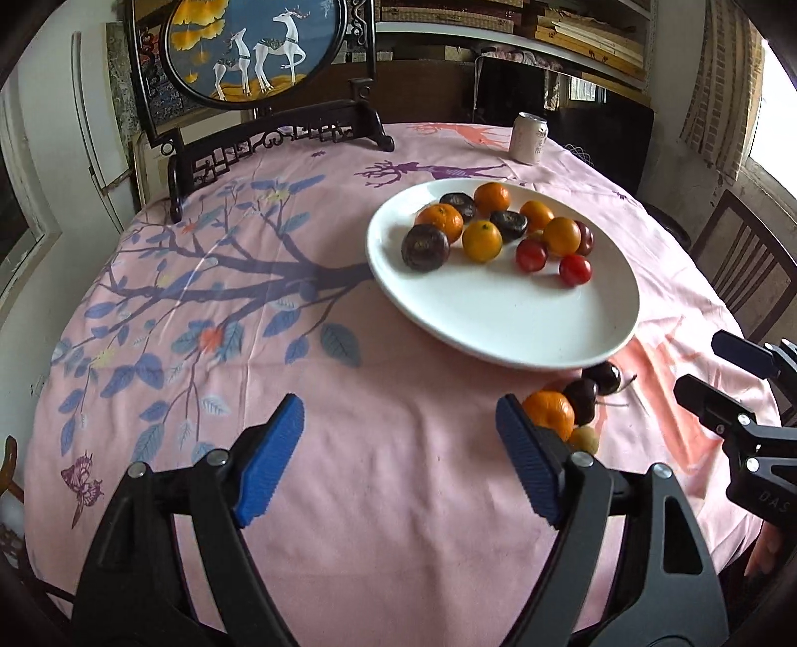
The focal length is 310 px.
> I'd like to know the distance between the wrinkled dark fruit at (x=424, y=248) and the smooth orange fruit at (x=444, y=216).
around 0.040 m
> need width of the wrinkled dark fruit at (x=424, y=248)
around 0.038 m
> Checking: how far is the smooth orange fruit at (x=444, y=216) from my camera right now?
around 0.258 m
